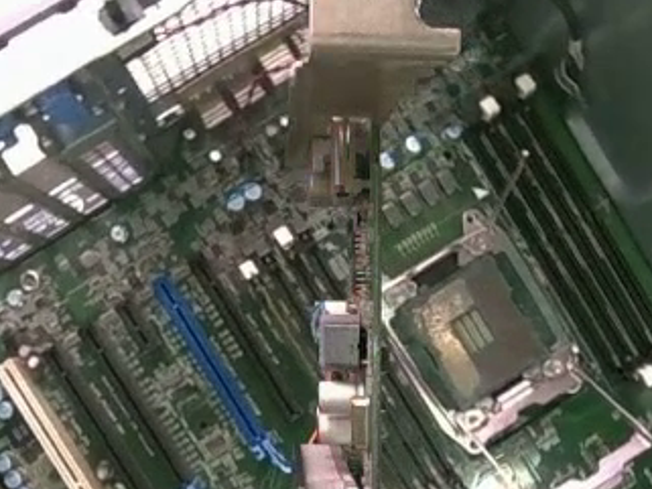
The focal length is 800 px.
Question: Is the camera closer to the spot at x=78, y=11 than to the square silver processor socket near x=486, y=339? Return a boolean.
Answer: true

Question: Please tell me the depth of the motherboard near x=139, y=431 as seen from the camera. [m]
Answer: The motherboard near x=139, y=431 lies at roughly 0.371m from the camera.

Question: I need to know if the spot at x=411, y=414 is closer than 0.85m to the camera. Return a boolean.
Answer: true

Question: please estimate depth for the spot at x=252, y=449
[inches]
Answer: The spot at x=252, y=449 has a depth from the camera of 14.3in.

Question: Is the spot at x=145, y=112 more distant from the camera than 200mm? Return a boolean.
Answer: true

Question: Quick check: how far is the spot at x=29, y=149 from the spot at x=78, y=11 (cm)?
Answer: The actual distance between the spot at x=29, y=149 and the spot at x=78, y=11 is close to 5.9cm.

